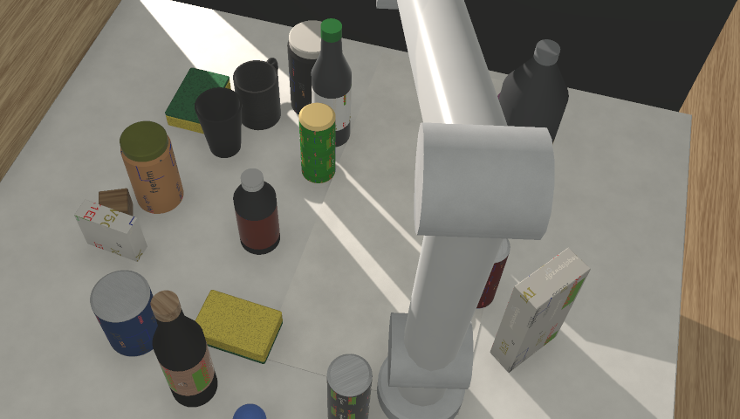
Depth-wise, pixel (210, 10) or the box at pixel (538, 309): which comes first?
It looks like the box at pixel (538, 309) is nearer.

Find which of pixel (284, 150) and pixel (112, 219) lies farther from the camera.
Pixel (284, 150) is further away.

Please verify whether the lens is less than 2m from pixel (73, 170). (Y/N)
Y

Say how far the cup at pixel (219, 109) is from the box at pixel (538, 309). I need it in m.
Just about 0.6m.

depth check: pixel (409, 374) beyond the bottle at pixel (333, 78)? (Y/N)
N

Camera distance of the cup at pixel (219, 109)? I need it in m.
I'd say 1.3m.

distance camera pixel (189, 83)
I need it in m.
That's 1.3m.

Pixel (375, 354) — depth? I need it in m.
1.1m or so.

